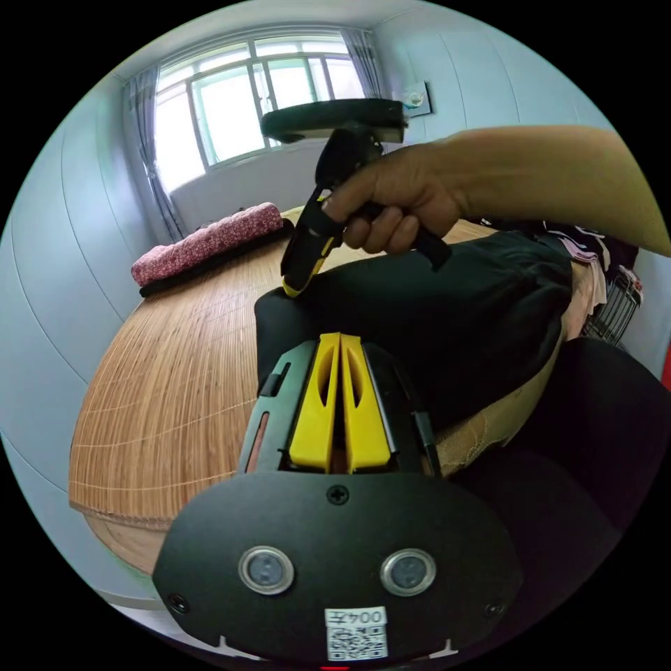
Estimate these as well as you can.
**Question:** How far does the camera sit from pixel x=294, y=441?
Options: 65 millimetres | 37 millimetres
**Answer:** 65 millimetres

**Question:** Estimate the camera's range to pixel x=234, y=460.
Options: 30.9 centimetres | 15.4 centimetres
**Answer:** 15.4 centimetres

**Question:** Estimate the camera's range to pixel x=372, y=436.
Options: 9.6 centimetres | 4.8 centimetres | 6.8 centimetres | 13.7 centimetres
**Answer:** 6.8 centimetres

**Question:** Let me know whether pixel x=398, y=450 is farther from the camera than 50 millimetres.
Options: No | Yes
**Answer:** Yes

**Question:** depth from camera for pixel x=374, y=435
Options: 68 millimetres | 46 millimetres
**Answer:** 68 millimetres

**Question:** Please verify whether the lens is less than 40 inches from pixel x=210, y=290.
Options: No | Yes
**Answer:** Yes

